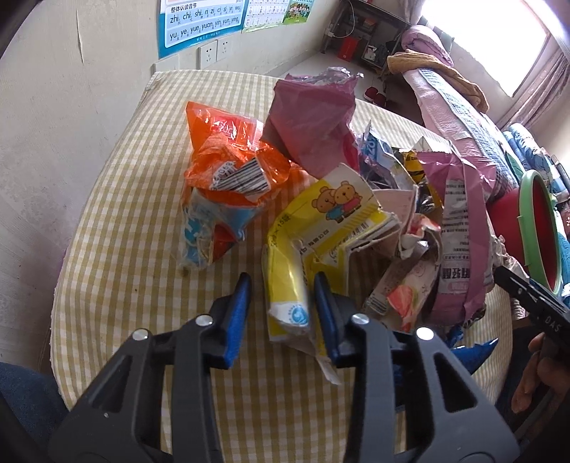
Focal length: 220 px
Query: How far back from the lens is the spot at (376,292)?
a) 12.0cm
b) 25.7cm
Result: a
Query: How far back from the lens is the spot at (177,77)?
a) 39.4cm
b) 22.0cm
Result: b
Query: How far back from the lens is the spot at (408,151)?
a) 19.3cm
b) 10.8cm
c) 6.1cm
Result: a
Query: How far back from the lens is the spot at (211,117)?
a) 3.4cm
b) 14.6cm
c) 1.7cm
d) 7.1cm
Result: b
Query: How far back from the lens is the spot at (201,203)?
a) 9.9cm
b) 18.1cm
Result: a
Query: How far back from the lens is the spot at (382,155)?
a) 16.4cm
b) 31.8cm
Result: a
